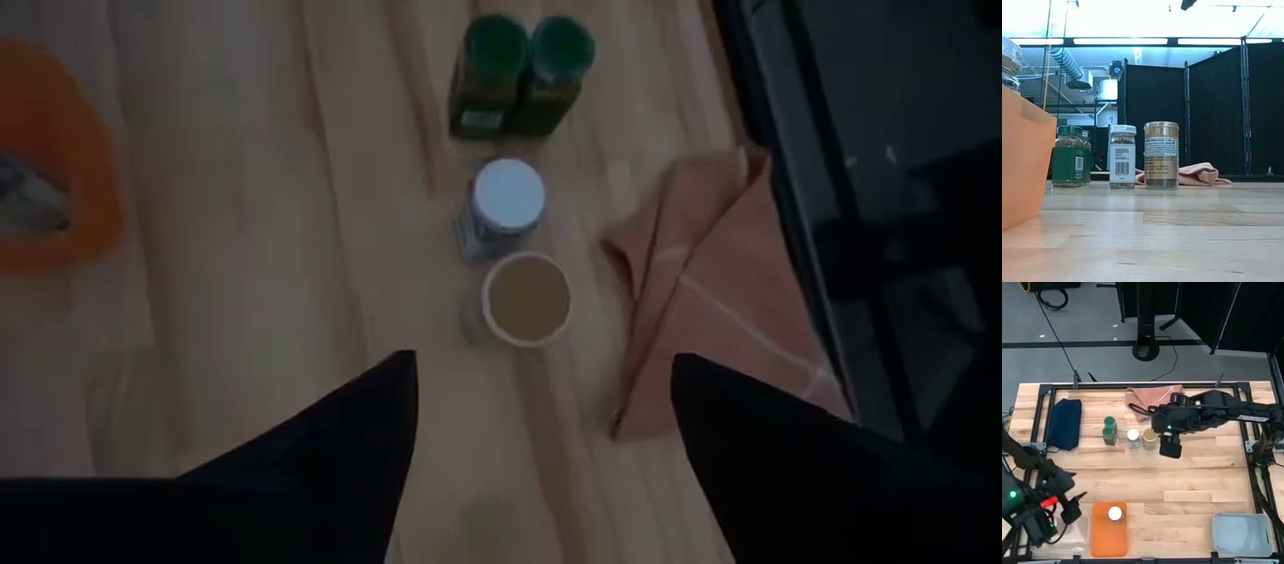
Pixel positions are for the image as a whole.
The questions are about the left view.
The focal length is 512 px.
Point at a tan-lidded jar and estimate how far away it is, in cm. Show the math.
Pixel: (526, 298)
Edge pixels: (525, 251), (525, 346)
Apparent size = 346 - 251 = 95 px
Actual size ≈ 5.7 cm
Depth = focal length · actual size / apparent size = 512 · 5.7 / 95 = 30.7 cm
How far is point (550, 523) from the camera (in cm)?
39.9
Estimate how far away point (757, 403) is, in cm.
7.9
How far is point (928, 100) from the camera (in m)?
1.707
